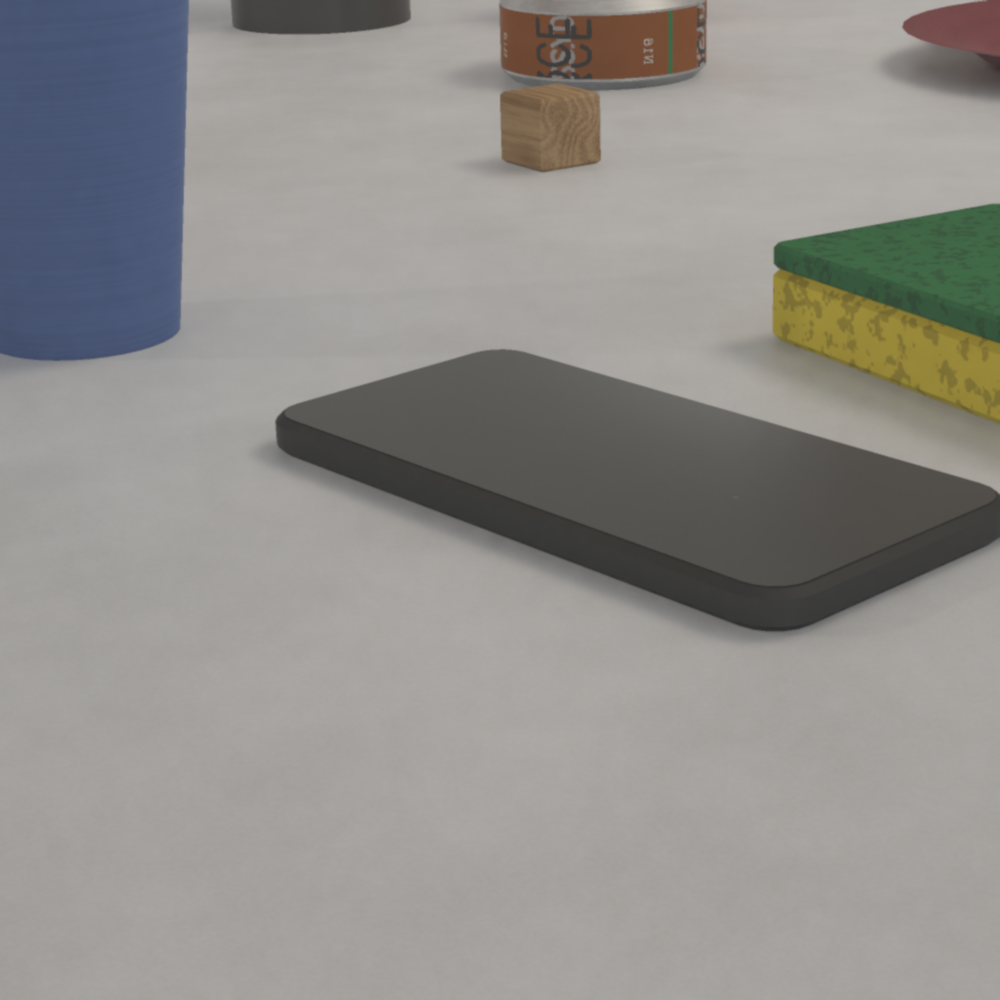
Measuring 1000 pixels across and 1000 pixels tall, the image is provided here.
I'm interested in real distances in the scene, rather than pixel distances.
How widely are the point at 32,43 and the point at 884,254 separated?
20.4 cm

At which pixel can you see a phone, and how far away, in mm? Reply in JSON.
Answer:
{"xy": [648, 485], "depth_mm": 414}

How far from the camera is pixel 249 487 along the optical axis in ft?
1.455

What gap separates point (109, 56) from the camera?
503mm

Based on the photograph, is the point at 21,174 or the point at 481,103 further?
the point at 481,103

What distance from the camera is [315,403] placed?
468 millimetres

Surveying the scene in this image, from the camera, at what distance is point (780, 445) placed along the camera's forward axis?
434 mm

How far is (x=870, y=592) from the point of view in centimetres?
37.8

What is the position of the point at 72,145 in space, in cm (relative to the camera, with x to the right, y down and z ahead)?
(-10.0, -8.3, 50.8)

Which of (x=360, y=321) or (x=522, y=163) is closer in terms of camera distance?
(x=360, y=321)

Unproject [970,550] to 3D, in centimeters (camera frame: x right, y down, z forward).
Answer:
(8.6, 0.9, 39.6)

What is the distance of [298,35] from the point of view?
1023 mm

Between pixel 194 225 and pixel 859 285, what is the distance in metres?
0.245

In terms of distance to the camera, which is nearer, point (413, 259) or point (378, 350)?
point (378, 350)

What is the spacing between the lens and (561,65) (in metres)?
0.859

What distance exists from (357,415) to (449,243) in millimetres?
183

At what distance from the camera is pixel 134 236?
52.5cm

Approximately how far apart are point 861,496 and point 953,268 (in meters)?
0.111
